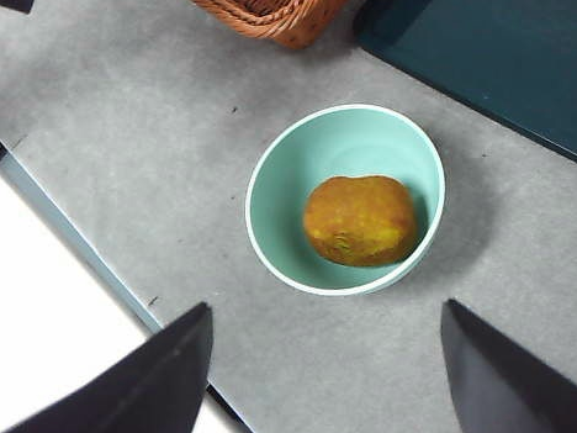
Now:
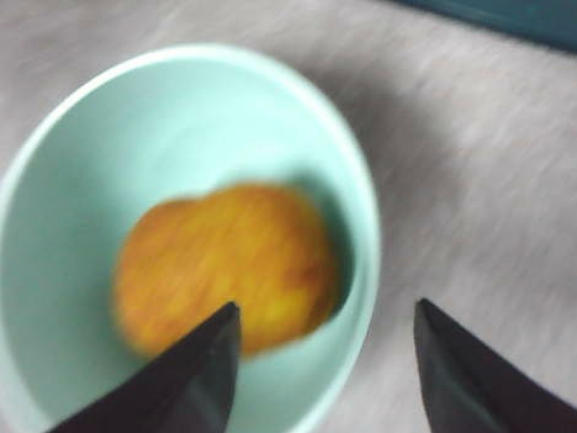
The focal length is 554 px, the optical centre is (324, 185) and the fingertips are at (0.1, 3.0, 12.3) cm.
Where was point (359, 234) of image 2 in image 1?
[433, 216]
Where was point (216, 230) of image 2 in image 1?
[364, 191]
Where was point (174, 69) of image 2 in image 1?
[356, 113]
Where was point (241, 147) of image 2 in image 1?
[378, 162]
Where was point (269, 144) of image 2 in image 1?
[395, 164]
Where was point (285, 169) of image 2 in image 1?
[401, 178]
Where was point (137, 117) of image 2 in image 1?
[329, 135]
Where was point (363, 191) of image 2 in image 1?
[441, 195]
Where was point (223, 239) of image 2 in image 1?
[366, 195]
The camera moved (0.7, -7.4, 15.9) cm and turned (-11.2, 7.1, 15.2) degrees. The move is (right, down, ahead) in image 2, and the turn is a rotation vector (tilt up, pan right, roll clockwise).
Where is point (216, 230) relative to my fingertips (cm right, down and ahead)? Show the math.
Match in image 1: (364, 191)
Lens distortion: small
With the camera's turn undone = (364, 191) rotated by (11.2, -7.1, -15.2) degrees = (282, 81)
Parallax in y = 81 - 230 = -149 px
Pixels from centre = 81 - 185 = -104 px
Depth = (focal length × move down - pixels from centre × move ahead) / parallax = (554 × (-7.4) - (-104) × 15.9) / (-149) = (-4099.6 - (-1653.6)) / (-149) = -2446 / (-149) = 16.4 cm
Right of the camera = (x - centre x) × depth / focal length = (216 - 324) × 16.4 / 554 = -3.2 cm
Down from the camera = (y - centre y) × depth / focal length = (230 - 185) × 16.4 / 554 = 1.3 cm
Offset = (right, down, depth) - fingertips = (-3.2, 1.3, 16.4) - (0.1, 3.0, 12.3) = (-3.3, -1.7, 4.1) cm
Is that point where the fingertips would close? no
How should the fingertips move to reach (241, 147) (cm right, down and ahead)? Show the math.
Match in image 1: (378, 162)
Lens distortion: small
With the camera's turn undone = (378, 162) rotated by (11.2, -7.1, -15.2) degrees = (288, 48)
Parallax in y = 48 - 147 = -99 px
Pixels from centre = 48 - 185 = -137 px
Depth = (focal length × move down - pixels from centre × move ahead) / parallax = (554 × (-7.4) - (-137) × 15.9) / (-99) = (-4099.6 - (-2178.3)) / (-99) = -1921.3 / (-99) = 19.4 cm
Right of the camera = (x - centre x) × depth / focal length = (241 - 324) × 19.4 / 554 = -2.9 cm
Down from the camera = (y - centre y) × depth / focal length = (147 - 185) × 19.4 / 554 = -1.3 cm
Offset = (right, down, depth) - fingertips = (-2.9, -1.3, 19.4) - (0.1, 3.0, 12.3) = (-3.0, -4.3, 7.1) cm
Is that point where the fingertips would close? no
